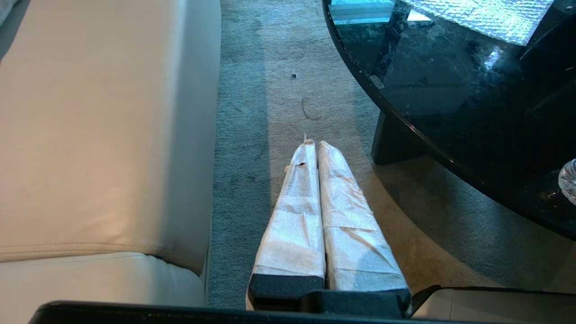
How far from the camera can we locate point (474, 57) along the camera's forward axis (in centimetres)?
41.9

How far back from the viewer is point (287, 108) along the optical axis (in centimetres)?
93.3

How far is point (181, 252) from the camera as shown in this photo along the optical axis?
402 mm

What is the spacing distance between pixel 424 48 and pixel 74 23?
0.53m

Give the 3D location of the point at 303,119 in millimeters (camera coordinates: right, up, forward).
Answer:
(50, 148, 913)

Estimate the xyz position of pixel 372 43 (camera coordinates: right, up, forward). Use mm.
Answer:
(129, 186, 440)

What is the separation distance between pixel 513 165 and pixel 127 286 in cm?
45.1

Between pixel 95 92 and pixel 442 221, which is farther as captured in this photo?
pixel 442 221

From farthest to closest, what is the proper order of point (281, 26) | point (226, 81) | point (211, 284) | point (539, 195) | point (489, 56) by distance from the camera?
point (281, 26)
point (226, 81)
point (211, 284)
point (489, 56)
point (539, 195)

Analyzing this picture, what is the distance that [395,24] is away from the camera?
457 mm

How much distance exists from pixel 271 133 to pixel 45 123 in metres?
0.58

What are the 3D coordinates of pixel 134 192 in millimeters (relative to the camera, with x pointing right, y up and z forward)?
(-181, -30, 343)

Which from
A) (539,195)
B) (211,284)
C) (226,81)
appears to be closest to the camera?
(539,195)

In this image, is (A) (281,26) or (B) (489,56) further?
(A) (281,26)

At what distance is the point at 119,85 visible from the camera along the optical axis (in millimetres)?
401

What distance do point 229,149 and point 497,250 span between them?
0.76 m

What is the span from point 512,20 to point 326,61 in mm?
629

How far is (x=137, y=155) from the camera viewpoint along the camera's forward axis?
361 millimetres

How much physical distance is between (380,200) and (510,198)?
462 millimetres

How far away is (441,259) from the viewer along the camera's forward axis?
27.93 inches

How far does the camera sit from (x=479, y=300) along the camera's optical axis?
1.438ft

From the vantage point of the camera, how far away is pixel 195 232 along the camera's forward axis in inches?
17.47

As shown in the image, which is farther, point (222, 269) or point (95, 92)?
point (222, 269)
